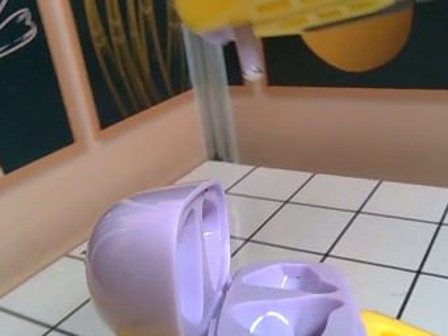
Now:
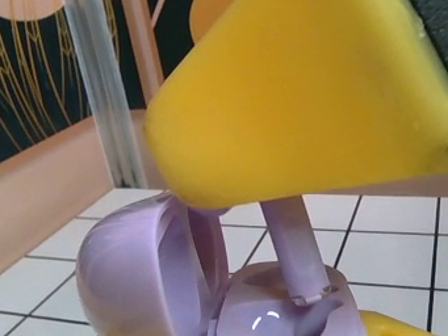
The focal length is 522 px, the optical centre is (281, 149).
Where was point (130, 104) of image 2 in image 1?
[229, 80]
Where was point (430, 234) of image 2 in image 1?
out of view
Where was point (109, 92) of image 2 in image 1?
[210, 67]
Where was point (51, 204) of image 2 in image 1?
[151, 169]
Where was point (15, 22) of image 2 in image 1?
out of view
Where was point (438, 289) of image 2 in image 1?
out of view
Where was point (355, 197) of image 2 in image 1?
out of view
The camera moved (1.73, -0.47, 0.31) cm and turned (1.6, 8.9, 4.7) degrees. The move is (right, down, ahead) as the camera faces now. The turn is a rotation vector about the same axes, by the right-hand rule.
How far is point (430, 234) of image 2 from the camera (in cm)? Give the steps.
Match in image 1: out of view, so can't triangulate
Estimated depth ≈ 58.5 cm
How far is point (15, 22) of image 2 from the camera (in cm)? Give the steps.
Match in image 1: out of view, so can't triangulate
Estimated depth ≈ 69.0 cm
